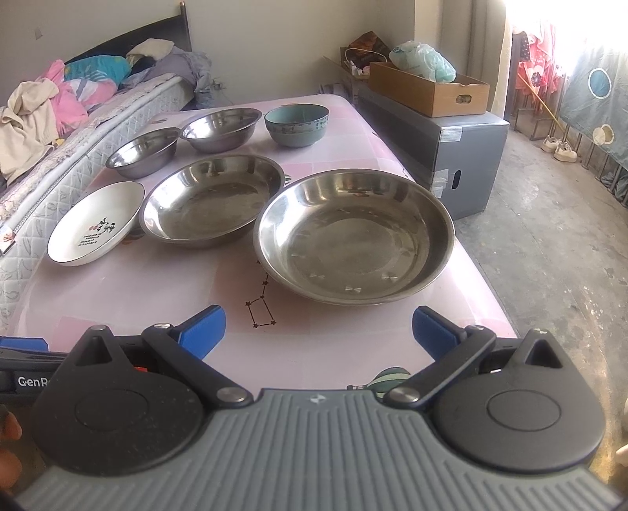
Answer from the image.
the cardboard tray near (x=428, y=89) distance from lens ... 77.8 cm.
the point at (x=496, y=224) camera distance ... 104.9 cm.
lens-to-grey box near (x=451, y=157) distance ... 85.5 cm.
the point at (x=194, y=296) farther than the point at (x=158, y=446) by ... 23.3 cm.
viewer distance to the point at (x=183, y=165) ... 48.9 cm.
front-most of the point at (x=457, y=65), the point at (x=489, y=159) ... The point at (x=489, y=159).
